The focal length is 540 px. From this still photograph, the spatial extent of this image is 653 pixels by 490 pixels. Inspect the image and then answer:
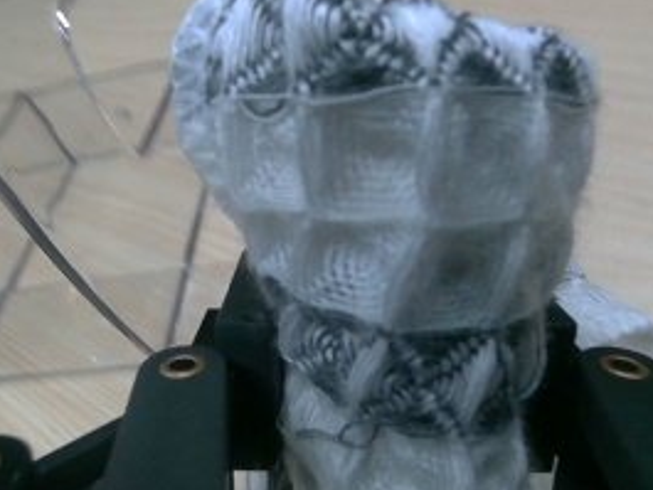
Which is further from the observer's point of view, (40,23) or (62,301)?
(40,23)

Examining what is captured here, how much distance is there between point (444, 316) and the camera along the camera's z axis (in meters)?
0.06

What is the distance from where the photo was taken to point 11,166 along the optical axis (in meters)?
0.28

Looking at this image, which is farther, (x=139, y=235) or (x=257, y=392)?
(x=139, y=235)

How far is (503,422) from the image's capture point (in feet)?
0.22

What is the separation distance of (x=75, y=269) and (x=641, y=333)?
200 mm

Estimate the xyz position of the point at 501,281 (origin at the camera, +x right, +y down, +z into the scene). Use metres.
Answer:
(0.020, 0.004, 0.061)

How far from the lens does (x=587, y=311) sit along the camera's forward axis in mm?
95

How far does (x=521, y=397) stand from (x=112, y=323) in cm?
16.3

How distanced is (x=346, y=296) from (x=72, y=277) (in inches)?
7.30

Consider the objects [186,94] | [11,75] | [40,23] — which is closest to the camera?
[186,94]

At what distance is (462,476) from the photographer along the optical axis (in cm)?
6.4

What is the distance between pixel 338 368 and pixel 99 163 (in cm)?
23.4

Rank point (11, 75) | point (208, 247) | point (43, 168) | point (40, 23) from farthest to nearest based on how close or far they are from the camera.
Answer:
point (40, 23) → point (11, 75) → point (43, 168) → point (208, 247)

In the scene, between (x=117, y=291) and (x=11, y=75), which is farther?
(x=11, y=75)

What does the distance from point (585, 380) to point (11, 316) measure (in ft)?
0.69

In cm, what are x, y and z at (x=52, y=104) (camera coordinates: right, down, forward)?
(-16.0, -8.2, 31.1)

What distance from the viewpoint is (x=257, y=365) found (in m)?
0.07

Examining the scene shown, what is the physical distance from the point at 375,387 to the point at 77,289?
0.589 feet

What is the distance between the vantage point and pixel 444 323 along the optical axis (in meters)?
0.06

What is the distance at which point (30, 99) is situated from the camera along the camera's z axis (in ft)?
1.05

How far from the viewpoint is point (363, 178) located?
0.06 metres

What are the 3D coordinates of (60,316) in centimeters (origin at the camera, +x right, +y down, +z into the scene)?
(-10.1, 2.7, 20.2)
